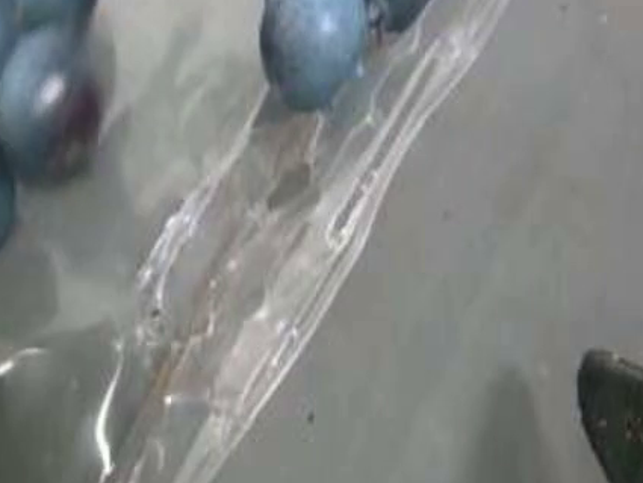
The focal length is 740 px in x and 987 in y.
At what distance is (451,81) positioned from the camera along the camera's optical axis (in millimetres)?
167

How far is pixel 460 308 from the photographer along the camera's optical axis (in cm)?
14.2

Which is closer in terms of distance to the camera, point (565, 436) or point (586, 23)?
point (565, 436)

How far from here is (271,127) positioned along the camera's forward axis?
0.488 feet

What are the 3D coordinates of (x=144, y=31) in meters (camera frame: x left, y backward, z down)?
(0.037, -0.151, -0.032)

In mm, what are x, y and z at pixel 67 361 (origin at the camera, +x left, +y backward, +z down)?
(42, -117, 15)

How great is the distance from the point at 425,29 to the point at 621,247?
53 millimetres

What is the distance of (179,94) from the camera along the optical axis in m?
0.146

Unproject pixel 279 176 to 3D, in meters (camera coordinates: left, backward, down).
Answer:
(0.009, -0.144, -0.009)

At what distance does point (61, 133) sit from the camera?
0.126 m

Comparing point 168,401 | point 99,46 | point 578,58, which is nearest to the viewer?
point 168,401

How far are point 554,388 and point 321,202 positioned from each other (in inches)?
1.96

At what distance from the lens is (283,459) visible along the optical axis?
12.0cm

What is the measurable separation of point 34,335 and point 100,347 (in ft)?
0.037

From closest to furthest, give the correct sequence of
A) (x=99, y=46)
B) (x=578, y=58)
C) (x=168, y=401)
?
(x=168, y=401)
(x=99, y=46)
(x=578, y=58)

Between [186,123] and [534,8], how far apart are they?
0.088m

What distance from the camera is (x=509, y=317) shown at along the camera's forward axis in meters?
0.144

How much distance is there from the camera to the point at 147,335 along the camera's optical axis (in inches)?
4.82

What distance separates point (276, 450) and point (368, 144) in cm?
5.5

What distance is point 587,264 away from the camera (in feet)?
0.508

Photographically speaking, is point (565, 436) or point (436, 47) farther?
point (436, 47)

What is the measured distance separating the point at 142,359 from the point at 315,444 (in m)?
0.031

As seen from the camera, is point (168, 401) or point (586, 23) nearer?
point (168, 401)
